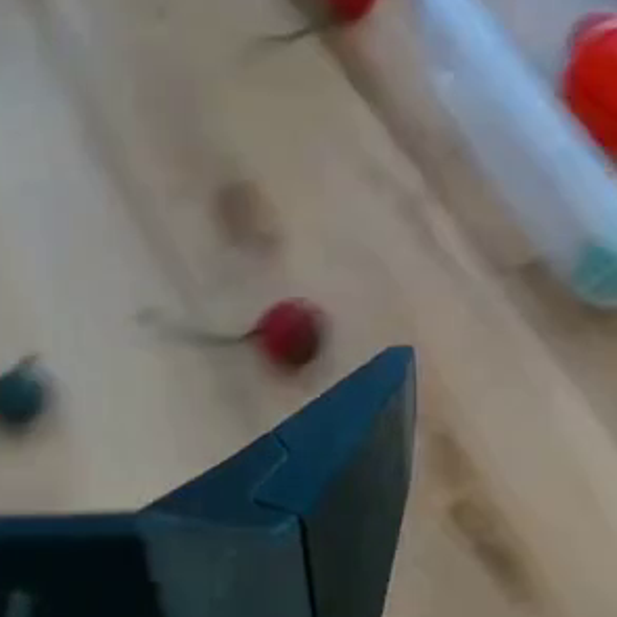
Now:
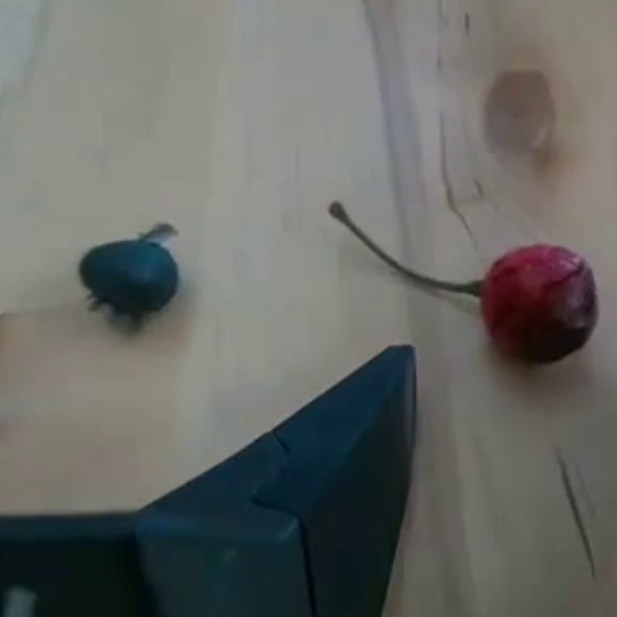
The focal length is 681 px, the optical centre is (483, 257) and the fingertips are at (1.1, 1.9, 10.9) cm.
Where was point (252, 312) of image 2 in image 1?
[108, 397]
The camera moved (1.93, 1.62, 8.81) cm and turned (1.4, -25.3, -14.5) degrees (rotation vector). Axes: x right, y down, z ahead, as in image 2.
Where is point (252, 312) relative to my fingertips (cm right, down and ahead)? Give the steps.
Same point in image 1: (108, 397)
Lens distortion: small
With the camera's turn undone = (108, 397) rotated by (-1.4, 25.3, 14.5) degrees = (416, 344)
Disparity in x = 416 - 252 = 164 px
Pixels from centre = 416 - 483 = -67 px
Depth = (focal length * move right - pixels from centre * move ahead) / disparity = (681 * 1.93 - (-67) * 8.81) / 164 = (1314.33 - (-590.27)) / 164 = 1904.6 / 164 = 11.6 cm
Right of the camera = (x - centre x) * depth / focal length = (252 - 483) * 11.6 / 681 = -3.9 cm
Down from the camera = (y - centre y) * depth / focal length = (312 - 257) * 11.6 / 681 = 0.9 cm
From the fingertips = (right, down, depth) - fingertips = (-3.9, 0.9, 11.6) - (1.1, 1.9, 10.9) = (-5.0, -1.0, 0.7) cm
Between the fingers? no
